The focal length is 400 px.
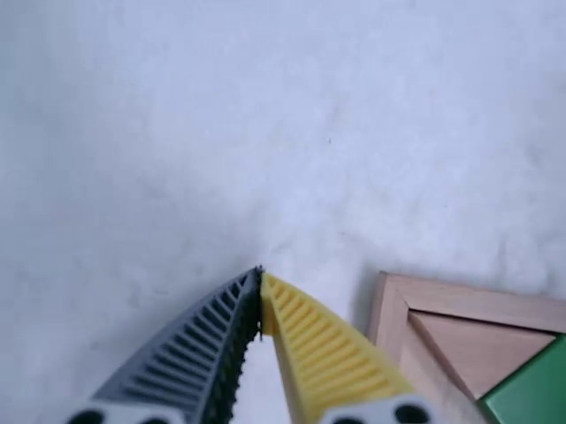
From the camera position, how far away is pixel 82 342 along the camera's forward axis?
0.120 meters

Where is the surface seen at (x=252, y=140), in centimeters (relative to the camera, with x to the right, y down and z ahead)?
(-0.6, -2.0, 12.2)

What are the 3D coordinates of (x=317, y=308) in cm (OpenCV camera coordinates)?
(1.2, 2.7, 10.8)

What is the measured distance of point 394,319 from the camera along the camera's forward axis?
11.7cm

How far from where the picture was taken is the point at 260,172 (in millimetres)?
122

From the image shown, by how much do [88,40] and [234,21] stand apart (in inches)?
1.71

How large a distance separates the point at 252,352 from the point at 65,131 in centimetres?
8.6

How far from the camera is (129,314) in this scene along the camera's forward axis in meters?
0.120

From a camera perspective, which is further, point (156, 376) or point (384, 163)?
point (384, 163)

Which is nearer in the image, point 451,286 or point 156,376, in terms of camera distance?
point 156,376

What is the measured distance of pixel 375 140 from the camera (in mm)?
124

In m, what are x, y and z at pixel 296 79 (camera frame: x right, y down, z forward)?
(0.007, -0.039, 0.123)

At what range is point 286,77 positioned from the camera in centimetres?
12.3

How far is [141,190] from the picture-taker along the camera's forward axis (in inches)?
4.74

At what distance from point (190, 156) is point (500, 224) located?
9.8 cm

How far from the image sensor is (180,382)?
0.084 meters

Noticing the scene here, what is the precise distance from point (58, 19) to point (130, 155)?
0.045 metres

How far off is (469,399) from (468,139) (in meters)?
0.080

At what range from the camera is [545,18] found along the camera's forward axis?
0.126m
